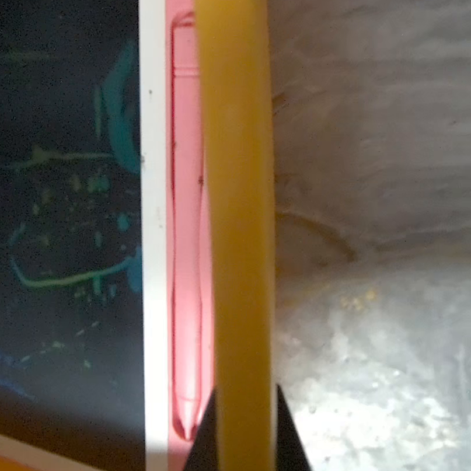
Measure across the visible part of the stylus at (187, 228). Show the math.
Real size ≈ 12.5 cm
Endpoints: (187, 16), (188, 440)
Apparent size = √((188 − 187)² + (440 − 16)²) = 424 px
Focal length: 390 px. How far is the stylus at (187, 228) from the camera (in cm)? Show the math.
Distance from the camera = focal length × real size ÷ apparent size = 390 × 12.5 ÷ 424 = 11.5 cm
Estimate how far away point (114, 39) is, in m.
0.12
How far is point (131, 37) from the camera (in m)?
0.12
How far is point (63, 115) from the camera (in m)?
0.13
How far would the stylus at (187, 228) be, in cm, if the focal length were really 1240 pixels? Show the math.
Distance from the camera = focal length × real size ÷ apparent size = 1240 × 12.5 ÷ 424 = 36.6 cm
